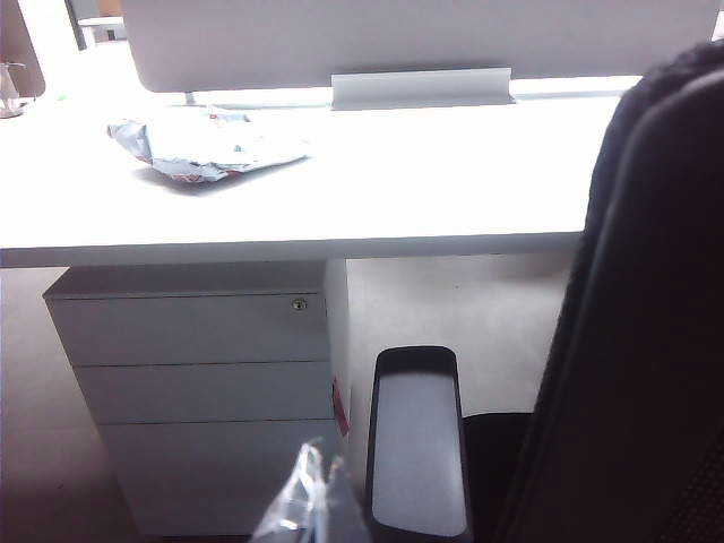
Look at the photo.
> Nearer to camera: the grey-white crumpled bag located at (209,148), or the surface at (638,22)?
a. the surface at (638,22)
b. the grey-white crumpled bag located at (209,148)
b
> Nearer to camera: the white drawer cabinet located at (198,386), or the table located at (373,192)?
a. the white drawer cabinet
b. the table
b
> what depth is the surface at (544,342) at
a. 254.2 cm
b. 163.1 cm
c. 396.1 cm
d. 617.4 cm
b
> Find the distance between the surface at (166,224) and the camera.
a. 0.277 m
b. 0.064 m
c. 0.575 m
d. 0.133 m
c
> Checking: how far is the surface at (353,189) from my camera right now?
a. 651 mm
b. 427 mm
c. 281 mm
a
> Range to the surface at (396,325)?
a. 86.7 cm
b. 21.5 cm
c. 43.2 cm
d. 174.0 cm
d
